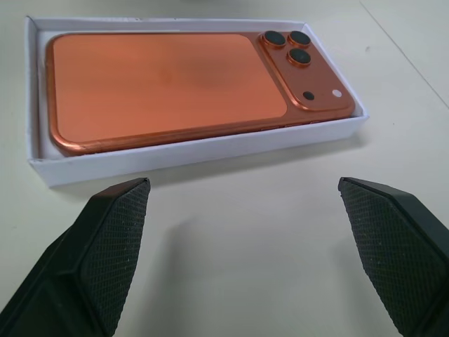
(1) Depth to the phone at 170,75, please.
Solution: Around 5.7 inches
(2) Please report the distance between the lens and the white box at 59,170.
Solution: Around 4.4 inches
